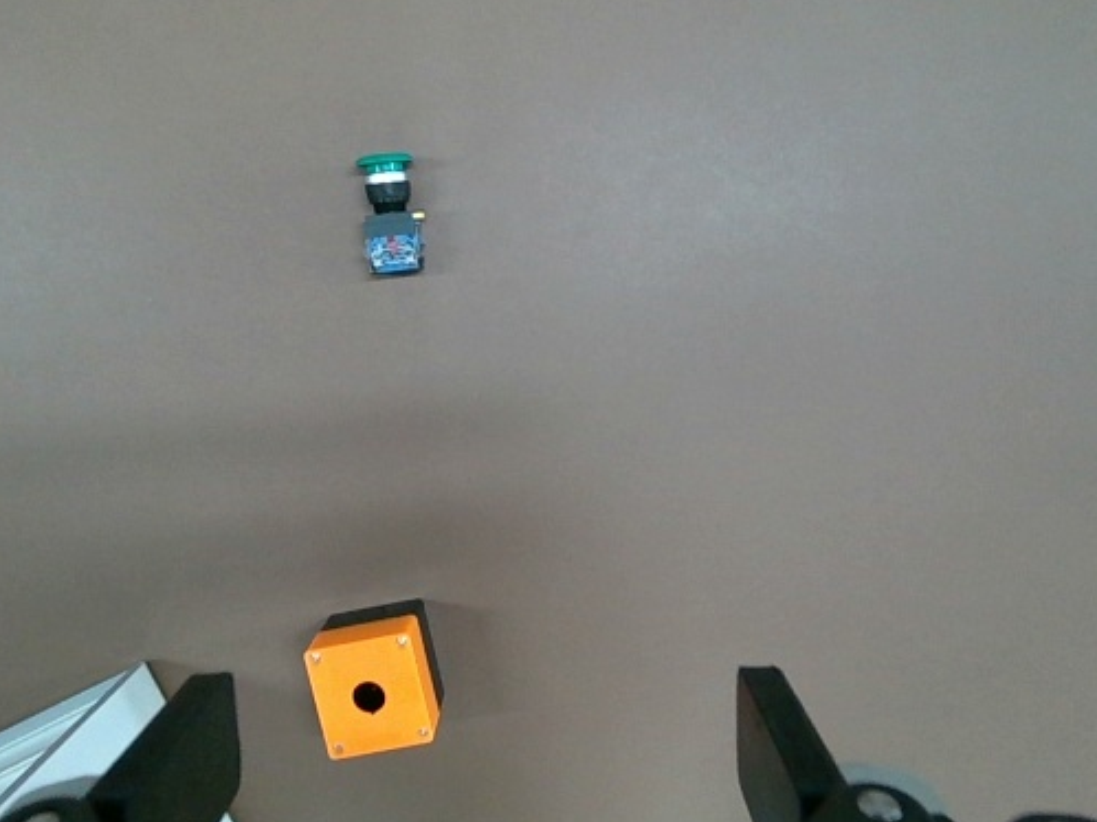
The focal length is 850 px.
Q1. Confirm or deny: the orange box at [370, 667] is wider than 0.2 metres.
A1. Nope

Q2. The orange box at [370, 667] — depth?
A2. 558 millimetres

